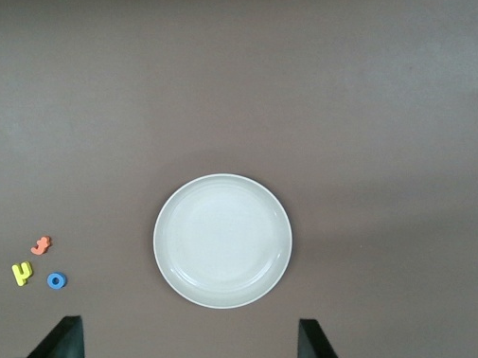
The separation between the fingertips and the plate at (222, 229) measures 376mm.
